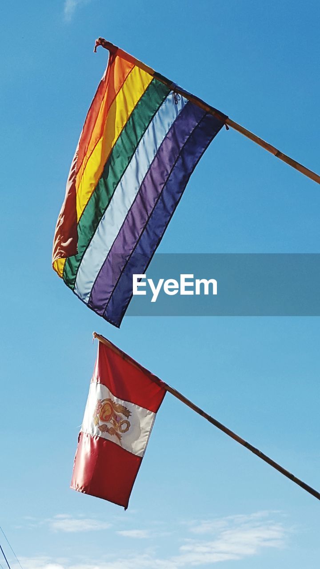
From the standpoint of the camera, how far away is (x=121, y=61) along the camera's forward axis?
1289 centimetres

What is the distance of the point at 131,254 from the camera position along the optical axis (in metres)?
12.7

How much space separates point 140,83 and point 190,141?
61.1 inches

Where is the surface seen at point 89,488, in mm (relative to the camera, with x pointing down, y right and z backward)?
(4147, -1440, -14359)

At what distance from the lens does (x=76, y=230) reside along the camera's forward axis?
13.2 metres

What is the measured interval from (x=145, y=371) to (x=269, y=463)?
3256 mm

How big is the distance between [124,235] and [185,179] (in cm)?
155

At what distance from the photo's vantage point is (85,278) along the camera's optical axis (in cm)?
1359

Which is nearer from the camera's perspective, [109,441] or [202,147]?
[202,147]

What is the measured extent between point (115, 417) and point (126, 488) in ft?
4.84

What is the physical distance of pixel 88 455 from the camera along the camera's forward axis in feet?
48.7

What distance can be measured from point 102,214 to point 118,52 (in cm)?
295

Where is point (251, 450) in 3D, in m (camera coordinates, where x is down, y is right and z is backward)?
(3.29, 1.82, -14.05)

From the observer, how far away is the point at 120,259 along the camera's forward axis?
1292 cm

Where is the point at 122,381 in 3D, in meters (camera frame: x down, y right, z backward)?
(2.11, -0.82, -15.35)

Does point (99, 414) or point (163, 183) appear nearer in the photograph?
point (163, 183)

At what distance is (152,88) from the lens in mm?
12594

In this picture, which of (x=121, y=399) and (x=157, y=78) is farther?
(x=121, y=399)

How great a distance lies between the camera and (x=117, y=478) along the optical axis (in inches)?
575

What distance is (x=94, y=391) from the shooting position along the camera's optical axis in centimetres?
1541

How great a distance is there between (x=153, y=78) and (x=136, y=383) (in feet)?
21.1
